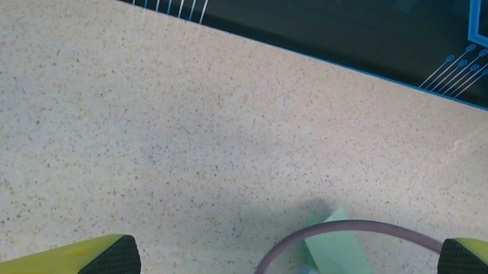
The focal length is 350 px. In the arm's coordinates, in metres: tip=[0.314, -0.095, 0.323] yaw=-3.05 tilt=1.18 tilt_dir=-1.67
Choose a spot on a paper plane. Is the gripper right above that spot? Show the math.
Paper plane: at (342, 254)
Where the gripper would land: below the image
Error right in the image ≈ 0.214 m
Error up in the image ≈ 0.114 m
Image right, in the arm's axes = (cos(yaw), sin(yaw)) = (cos(-3.05), sin(-3.05)) = (-0.996, -0.091)
Image up, in the arm's axes = (-sin(yaw), cos(yaw)) = (0.091, -0.996)
Move = error right × image right + error up × image up = 0.214 × (-0.996, -0.091) + 0.114 × (0.091, -0.996) = (-0.203, -0.133) m
Goal = tip + move = (0.314, -0.095) + (-0.203, -0.133) = (0.111, -0.228) m
Length of the move = √((-0.203)² + (-0.133)²) = 0.243 m
Lined up (within 0.02 m)? 0.243 ≥ 0.02, so no
